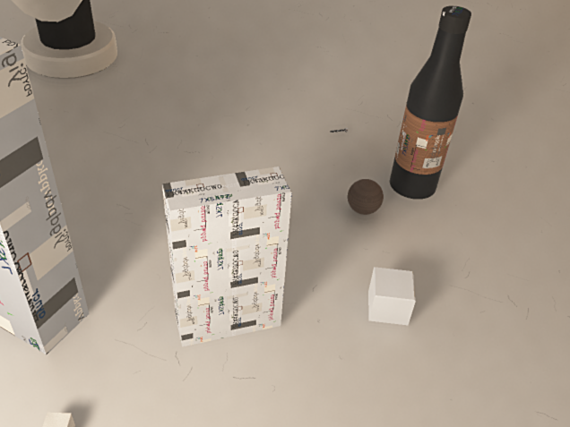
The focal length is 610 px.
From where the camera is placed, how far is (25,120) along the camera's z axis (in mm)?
438

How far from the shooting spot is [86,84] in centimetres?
92.2

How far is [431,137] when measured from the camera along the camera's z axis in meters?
0.702

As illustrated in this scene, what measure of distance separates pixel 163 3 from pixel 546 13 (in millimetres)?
745

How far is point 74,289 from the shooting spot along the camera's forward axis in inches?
22.37

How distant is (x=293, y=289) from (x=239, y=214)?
0.181m

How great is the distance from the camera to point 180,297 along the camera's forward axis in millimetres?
535

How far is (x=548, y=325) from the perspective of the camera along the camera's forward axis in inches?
24.77

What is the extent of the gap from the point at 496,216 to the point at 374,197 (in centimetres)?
16.1

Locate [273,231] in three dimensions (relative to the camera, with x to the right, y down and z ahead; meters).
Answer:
(-0.009, 0.015, 0.514)

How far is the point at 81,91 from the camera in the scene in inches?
35.70

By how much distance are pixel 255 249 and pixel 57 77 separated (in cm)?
56.8

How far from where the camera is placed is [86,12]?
917mm

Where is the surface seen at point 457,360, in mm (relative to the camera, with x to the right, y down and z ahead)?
(166, 142, 591)
